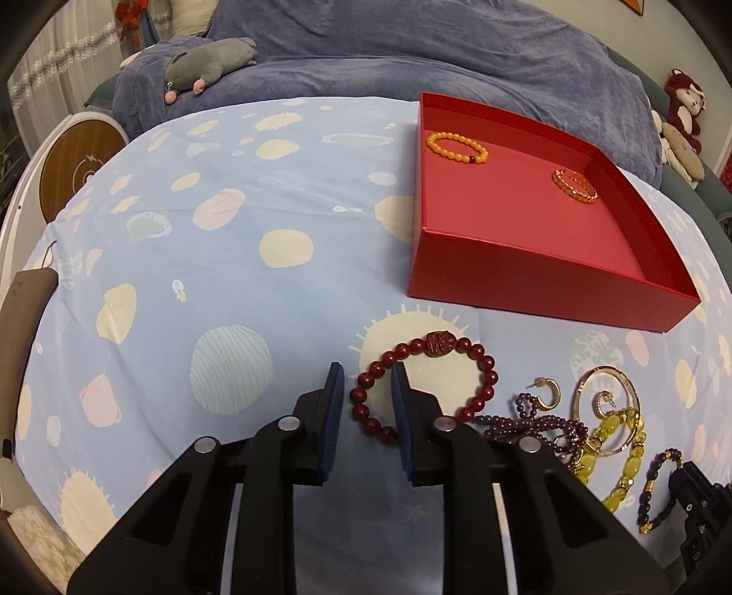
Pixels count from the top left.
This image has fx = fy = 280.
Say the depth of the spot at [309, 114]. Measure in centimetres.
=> 31.1 cm
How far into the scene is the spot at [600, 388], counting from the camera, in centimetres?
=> 11.8 cm
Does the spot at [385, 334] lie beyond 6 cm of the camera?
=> Yes
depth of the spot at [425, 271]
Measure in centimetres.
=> 13.0 cm
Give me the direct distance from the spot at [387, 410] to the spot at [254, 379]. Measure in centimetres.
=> 6.4 cm
